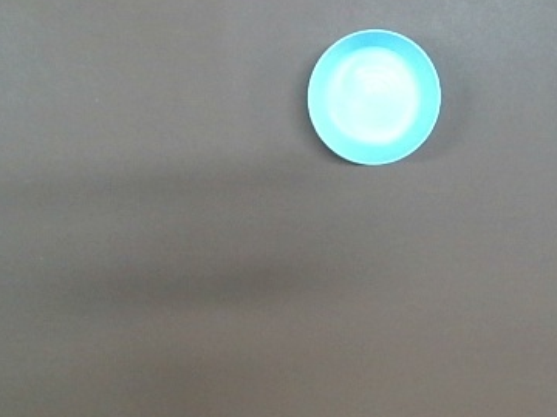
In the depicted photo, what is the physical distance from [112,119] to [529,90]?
16.11 inches

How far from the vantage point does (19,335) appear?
68.4 centimetres

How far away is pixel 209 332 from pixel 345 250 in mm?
174

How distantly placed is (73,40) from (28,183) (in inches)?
6.01

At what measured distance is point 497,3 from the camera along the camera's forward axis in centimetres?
54.4

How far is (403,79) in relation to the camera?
56.1 cm

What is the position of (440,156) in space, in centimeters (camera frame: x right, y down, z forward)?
(16.0, -5.1, 58.1)

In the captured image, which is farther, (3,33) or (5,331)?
(5,331)

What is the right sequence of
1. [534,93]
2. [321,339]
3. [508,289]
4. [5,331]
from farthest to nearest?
[5,331]
[321,339]
[508,289]
[534,93]

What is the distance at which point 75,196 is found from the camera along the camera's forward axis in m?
0.640

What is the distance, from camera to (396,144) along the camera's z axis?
22.37 inches

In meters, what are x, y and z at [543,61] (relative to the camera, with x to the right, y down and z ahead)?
(0.251, -0.140, 0.548)

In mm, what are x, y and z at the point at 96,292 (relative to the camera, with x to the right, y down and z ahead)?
(-192, 91, 660)

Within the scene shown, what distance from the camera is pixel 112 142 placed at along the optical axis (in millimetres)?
622

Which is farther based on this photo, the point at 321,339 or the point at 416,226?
the point at 321,339

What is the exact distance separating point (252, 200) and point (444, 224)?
19.6 centimetres

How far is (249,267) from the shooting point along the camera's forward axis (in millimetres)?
631

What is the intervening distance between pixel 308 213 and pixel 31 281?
30.8cm

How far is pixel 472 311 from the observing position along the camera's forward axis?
1.996ft

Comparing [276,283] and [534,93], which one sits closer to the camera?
[534,93]

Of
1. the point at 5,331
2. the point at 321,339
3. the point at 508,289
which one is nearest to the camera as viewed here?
the point at 508,289

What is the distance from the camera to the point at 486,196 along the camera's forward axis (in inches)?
22.93

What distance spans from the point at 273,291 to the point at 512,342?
0.261 meters
